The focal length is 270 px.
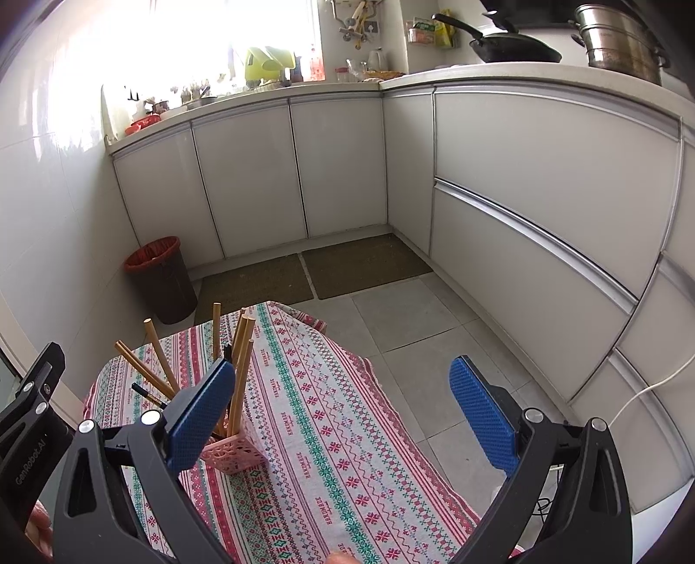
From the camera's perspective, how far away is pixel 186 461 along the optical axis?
61 millimetres

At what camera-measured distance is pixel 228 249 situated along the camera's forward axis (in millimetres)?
1136

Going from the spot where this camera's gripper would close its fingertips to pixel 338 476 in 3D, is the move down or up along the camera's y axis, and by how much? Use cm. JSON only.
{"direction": "down", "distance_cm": 20.4}

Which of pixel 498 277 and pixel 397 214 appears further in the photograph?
pixel 397 214

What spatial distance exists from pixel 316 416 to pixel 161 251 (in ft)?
3.28

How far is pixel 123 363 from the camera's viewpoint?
437 mm

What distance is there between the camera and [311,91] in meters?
0.84

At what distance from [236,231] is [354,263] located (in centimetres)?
54.3

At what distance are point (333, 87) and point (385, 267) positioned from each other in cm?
79.7

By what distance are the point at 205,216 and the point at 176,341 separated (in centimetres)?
71.5

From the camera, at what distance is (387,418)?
34.6 centimetres

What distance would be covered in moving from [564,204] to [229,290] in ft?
3.88

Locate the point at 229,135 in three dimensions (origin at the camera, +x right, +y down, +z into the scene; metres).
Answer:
(-0.444, -0.594, 0.859)

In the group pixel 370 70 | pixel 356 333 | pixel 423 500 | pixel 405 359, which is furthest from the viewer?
pixel 370 70

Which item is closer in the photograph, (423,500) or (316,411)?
(423,500)

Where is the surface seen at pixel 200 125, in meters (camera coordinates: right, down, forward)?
(-0.553, -0.629, 0.794)

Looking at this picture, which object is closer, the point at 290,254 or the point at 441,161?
the point at 441,161

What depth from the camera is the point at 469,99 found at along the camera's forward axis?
20.32 inches

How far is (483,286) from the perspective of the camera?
0.72 meters

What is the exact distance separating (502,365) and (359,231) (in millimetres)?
893

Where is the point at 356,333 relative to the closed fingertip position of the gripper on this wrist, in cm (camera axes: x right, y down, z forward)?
(4.1, 11.1, 71.0)

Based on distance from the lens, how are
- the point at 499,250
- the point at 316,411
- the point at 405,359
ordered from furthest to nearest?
the point at 405,359 → the point at 499,250 → the point at 316,411

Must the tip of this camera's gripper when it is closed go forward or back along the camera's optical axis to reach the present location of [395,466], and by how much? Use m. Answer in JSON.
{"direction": "forward", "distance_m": 0.153}

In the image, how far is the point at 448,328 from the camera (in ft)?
2.67

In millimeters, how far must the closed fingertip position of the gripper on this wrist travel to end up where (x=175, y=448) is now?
89

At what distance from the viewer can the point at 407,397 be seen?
2.084 ft

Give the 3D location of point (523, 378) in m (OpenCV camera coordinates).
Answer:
(0.520, 0.264, 0.611)
